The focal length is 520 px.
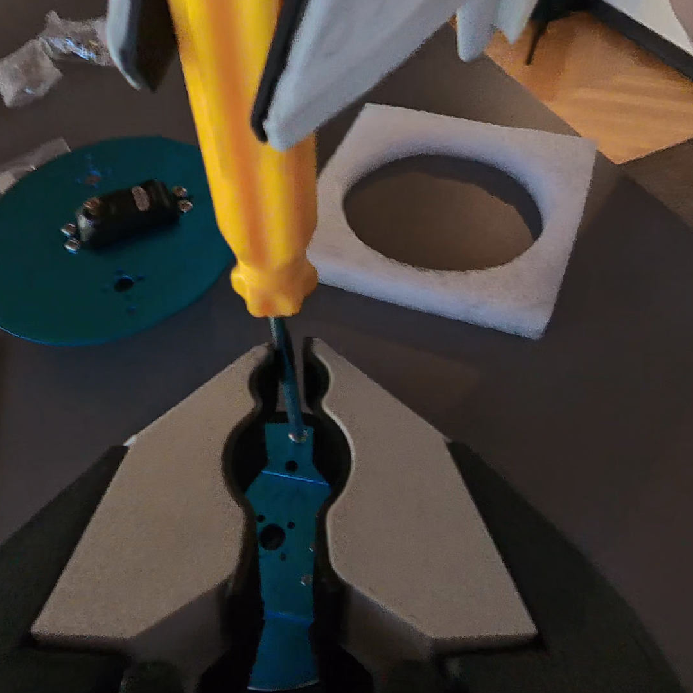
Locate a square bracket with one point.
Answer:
(286, 544)

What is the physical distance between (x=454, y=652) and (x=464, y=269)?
20.0 cm

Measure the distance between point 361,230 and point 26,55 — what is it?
0.927 ft

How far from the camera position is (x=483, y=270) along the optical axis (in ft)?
0.741

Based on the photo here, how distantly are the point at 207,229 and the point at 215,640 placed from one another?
179 millimetres

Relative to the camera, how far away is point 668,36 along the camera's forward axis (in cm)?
243.7

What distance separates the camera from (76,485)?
3.19 inches

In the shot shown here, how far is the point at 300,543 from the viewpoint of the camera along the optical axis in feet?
0.498

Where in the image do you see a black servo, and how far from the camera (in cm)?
(129,215), 21.0 cm

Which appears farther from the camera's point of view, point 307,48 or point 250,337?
point 250,337

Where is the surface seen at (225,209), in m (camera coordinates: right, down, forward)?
(-0.021, -0.022, 0.086)

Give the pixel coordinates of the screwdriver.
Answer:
[246,150]

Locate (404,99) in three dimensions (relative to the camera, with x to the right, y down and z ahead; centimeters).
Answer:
(3.1, -14.1, 31.9)

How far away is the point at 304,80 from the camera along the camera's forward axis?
63mm

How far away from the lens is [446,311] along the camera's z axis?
0.223 meters

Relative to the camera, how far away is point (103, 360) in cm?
21.7

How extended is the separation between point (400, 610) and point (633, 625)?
2.9 cm

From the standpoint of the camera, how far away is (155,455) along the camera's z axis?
0.089 meters
